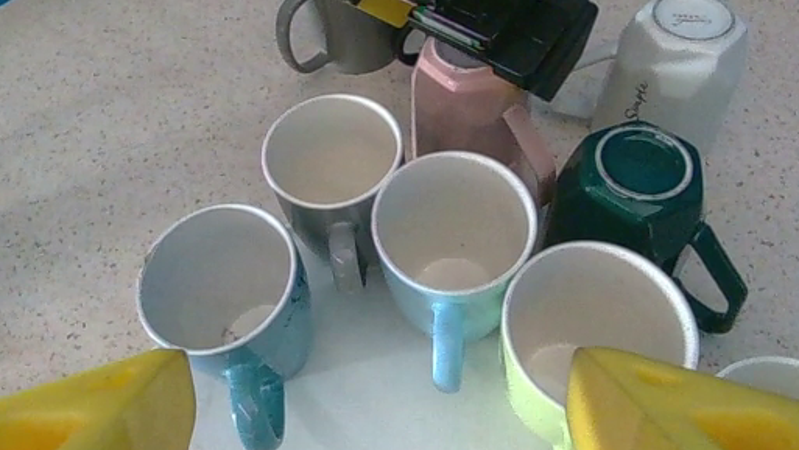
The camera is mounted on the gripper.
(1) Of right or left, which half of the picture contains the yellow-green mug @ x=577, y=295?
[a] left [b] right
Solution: [b] right
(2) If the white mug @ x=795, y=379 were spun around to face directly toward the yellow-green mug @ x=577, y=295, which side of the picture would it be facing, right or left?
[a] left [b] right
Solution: [a] left
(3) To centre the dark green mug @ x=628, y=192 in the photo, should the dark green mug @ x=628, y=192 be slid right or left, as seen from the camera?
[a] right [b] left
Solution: [b] left
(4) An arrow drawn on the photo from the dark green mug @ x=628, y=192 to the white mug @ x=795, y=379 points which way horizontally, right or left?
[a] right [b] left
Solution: [a] right
